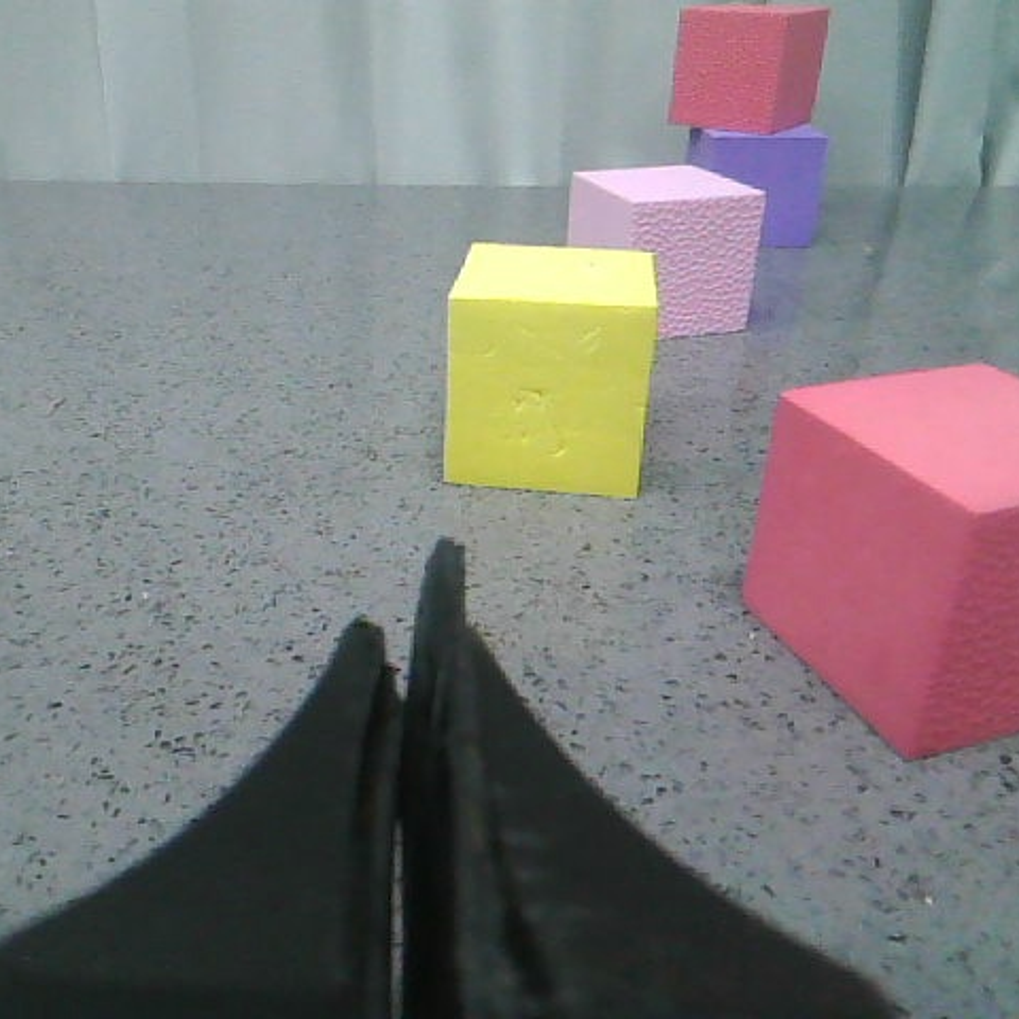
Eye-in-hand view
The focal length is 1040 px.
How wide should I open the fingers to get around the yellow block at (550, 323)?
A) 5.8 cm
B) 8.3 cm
A) 5.8 cm
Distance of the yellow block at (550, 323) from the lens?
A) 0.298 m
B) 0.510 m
A) 0.298 m
